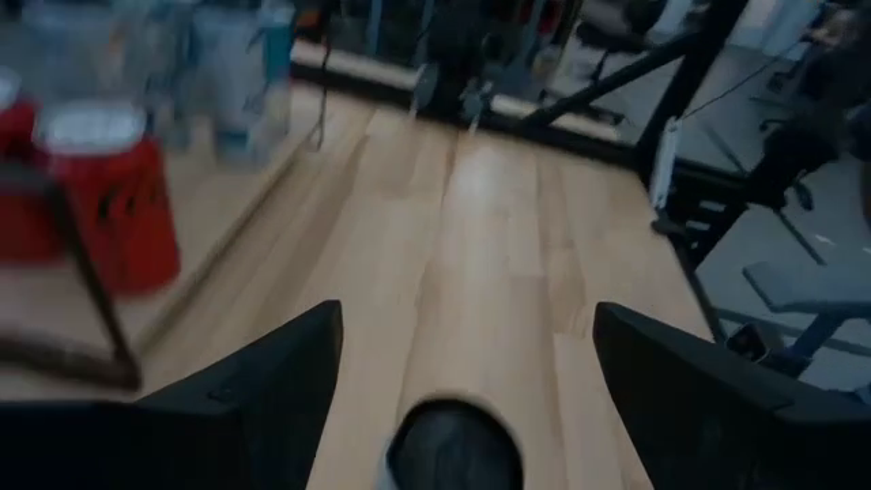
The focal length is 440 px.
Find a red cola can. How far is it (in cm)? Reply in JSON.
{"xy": [104, 158], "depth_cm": 24.9}
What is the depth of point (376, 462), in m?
0.32
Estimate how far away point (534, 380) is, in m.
0.40
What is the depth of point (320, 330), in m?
0.08
